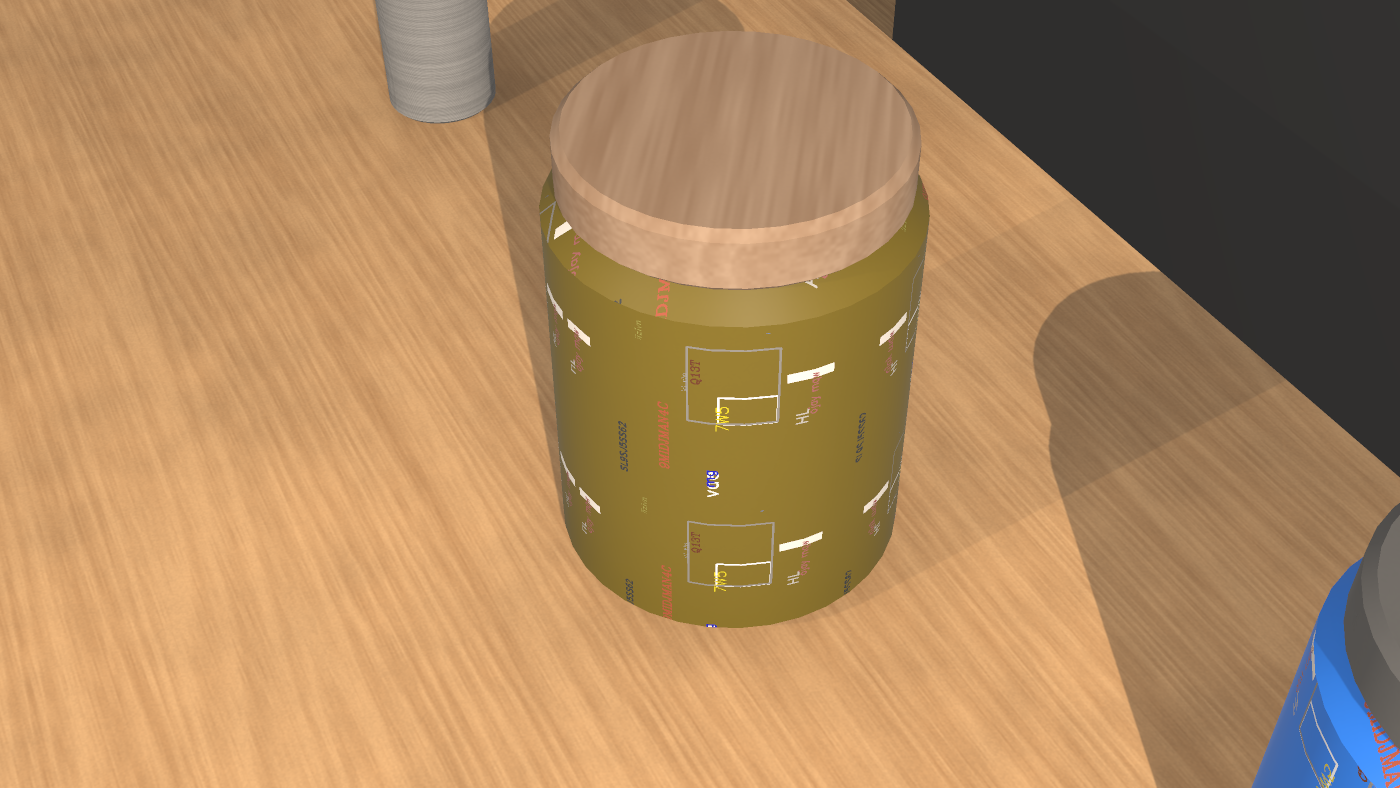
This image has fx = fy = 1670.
Input: Before the grasp: does the jar seen at column 732, row 321 fit within a 10 cm grip aperture? Write 1 for yes and 0 for no.
Output: 1
Input: What is the length of the jar seen at column 732, row 321 at its widest or tallest, whichever is longer, in centimetres? Number only.
Output: 13.6
Input: please estimate depth for the jar seen at column 732, row 321
(in centimetres) Number only.
Output: 32.7
